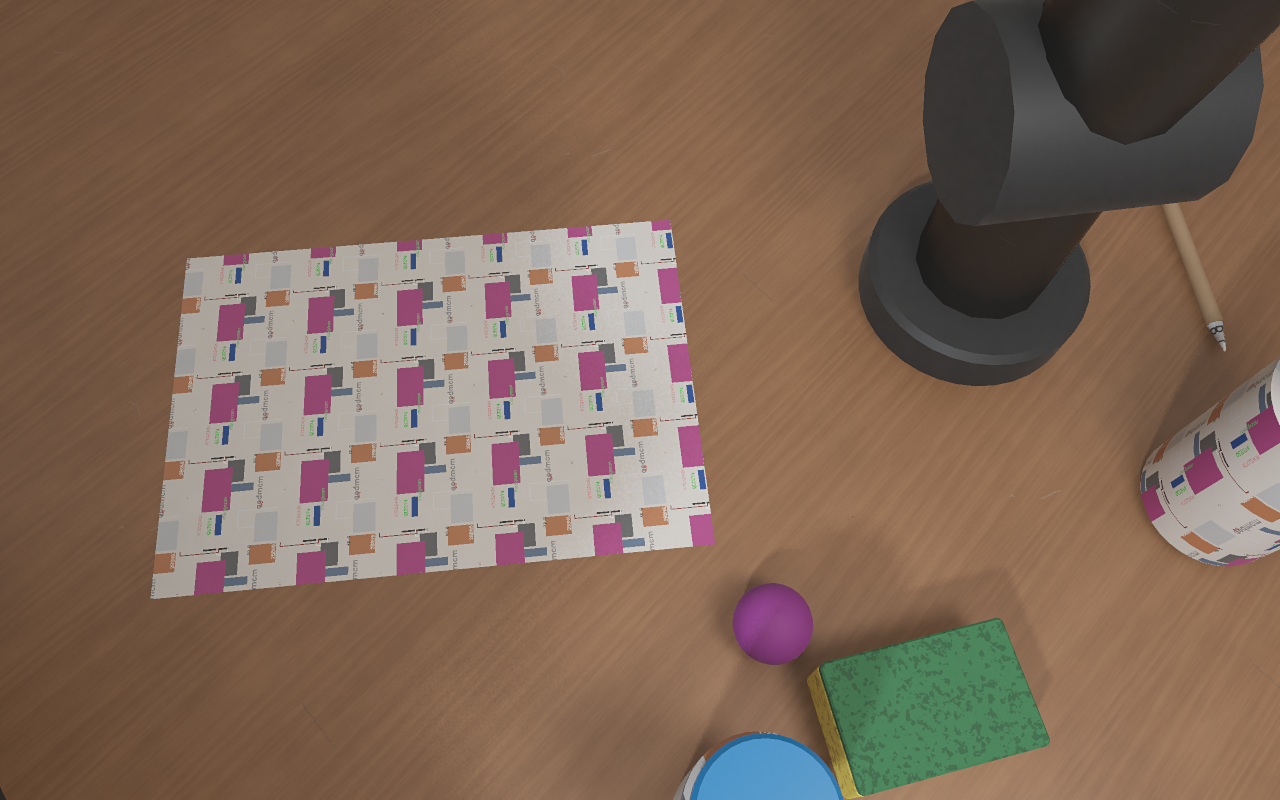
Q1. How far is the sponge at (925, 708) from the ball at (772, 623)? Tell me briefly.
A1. They're about 7.9 cm apart.

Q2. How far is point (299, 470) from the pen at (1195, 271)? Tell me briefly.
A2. They're about 53.8 cm apart.

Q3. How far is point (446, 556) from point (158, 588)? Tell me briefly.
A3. They're about 15.0 cm apart.

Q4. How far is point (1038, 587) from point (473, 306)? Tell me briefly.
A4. They're about 35.3 cm apart.

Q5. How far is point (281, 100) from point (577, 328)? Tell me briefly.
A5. They're about 26.4 cm apart.

